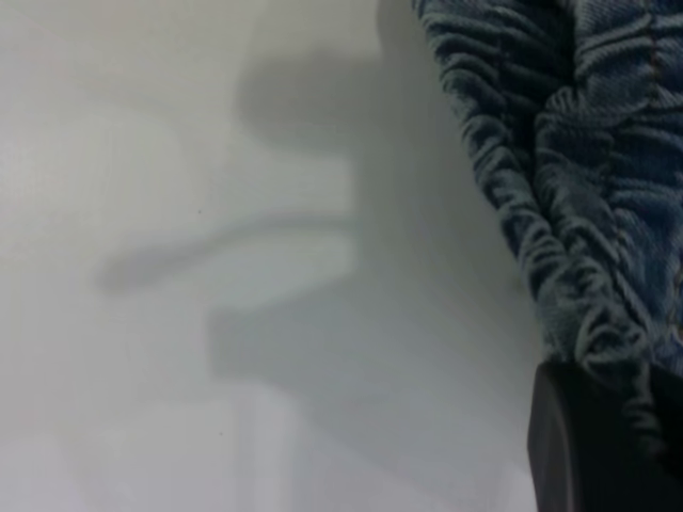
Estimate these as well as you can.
Of the spot at pixel (162, 116) and the spot at pixel (626, 488), nearest the camera position is the spot at pixel (626, 488).
From the lens, the spot at pixel (382, 219) is about 200 mm away.
The spot at pixel (444, 207) appears at a camera distance of 200 mm.
The spot at pixel (382, 219) and the spot at pixel (251, 473) sit about 88 mm from each other.
